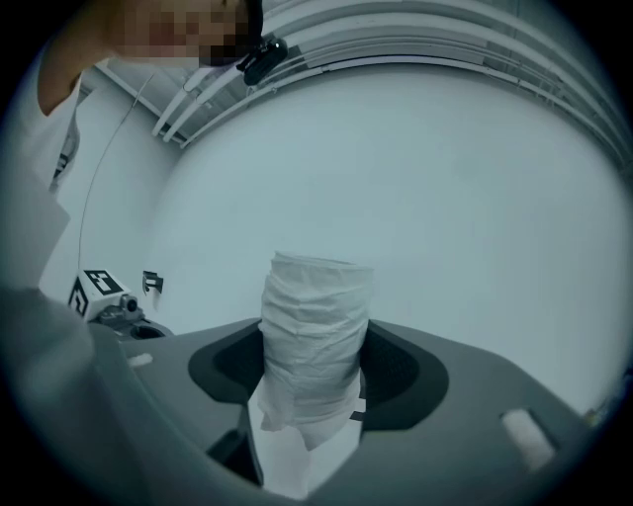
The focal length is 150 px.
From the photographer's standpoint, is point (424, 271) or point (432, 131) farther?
point (432, 131)

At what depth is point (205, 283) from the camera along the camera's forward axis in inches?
20.03

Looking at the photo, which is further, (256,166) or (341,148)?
(256,166)

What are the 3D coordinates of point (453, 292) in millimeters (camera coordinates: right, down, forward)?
(295, 91, 250)

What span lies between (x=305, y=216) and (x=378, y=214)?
20.2 cm

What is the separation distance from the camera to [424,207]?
0.319 meters

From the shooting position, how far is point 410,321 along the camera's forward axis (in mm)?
267

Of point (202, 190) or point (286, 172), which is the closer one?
point (286, 172)

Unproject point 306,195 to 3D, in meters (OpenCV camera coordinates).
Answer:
(-0.034, -0.172, 0.449)

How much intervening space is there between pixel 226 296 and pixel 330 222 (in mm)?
420

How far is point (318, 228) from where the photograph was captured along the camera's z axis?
1.318ft

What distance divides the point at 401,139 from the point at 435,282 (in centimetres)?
45.4

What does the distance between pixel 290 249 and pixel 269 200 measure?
0.704 ft

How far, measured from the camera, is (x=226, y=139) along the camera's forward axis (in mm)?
878

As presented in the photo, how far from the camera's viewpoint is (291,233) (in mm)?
427

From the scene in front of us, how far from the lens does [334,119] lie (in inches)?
20.56

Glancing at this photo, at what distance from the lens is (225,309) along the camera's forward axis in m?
0.437
